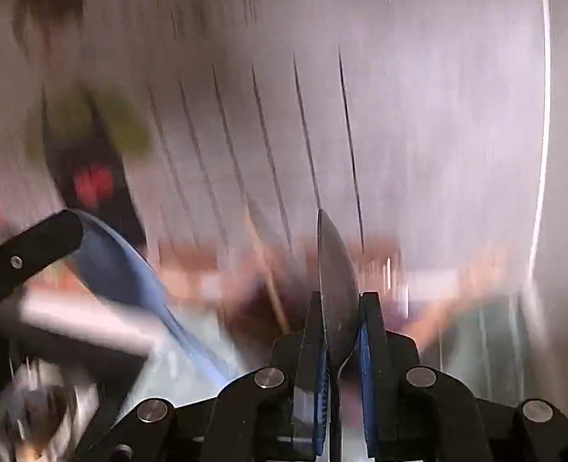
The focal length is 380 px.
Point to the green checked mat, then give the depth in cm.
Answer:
[477, 323], 38.0 cm

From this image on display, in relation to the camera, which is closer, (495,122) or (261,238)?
(495,122)

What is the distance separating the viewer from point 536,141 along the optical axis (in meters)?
0.29

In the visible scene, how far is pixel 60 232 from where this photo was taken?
0.15 m

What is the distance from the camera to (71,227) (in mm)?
157

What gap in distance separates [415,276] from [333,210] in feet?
0.40

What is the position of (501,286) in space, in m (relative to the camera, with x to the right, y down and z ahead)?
(0.243, 0.067, 0.378)

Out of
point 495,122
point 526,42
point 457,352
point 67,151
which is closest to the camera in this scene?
point 526,42

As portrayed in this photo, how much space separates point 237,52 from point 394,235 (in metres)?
0.24

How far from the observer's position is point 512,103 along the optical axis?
0.903ft

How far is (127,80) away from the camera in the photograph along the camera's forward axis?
0.37m

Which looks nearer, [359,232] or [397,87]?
[397,87]

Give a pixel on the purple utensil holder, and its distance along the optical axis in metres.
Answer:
(260, 310), 0.394 metres

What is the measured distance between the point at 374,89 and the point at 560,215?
200 millimetres

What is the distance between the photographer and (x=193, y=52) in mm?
334

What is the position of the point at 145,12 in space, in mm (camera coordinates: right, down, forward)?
(-148, -212, 321)

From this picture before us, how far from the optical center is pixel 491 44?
0.25 m

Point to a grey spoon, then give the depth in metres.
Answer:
[335,267], 0.118 metres

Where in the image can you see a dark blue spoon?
(124, 261)

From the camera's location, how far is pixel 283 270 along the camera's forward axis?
0.46 metres

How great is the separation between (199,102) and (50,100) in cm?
23.9
